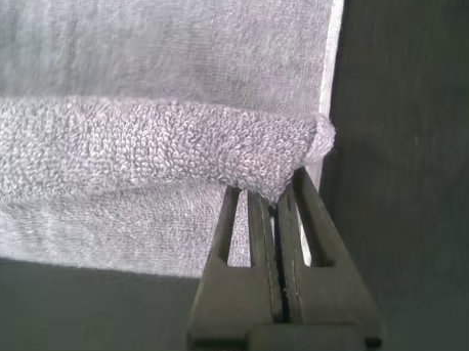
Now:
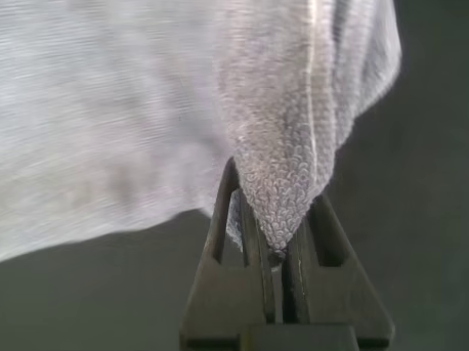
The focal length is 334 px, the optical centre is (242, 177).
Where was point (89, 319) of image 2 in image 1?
[37, 343]
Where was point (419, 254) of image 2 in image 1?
out of view
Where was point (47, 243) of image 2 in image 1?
[15, 255]
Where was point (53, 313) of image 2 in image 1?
[6, 326]
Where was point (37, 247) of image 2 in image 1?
[6, 256]
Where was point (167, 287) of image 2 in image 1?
[119, 332]
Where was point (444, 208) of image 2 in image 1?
[461, 333]
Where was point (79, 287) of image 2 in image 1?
[35, 307]
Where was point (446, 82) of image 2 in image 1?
out of view
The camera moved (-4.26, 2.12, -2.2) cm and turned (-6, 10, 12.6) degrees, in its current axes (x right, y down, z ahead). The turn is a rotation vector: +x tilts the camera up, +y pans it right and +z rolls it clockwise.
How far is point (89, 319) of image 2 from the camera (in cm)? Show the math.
Match in image 1: (37, 343)
Lens distortion: small
Without the rotation = (37, 343) rotated by (6, -10, -12.6) degrees = (4, 367)
Disparity in x = 4 - 89 = -85 px
Pixels from centre = 4 - 242 = -238 px
Depth = (focal length · move right - pixels from centre · move ahead) / disparity = (334 · (-4.26) - (-238) · (-2.2)) / (-85) = (-1422.84 - 523.6) / (-85) = -1946.44 / (-85) = 22.9 cm
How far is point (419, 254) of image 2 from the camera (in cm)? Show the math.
Match in image 1: out of view, so can't triangulate
Depth by eye ≈ 25.3 cm
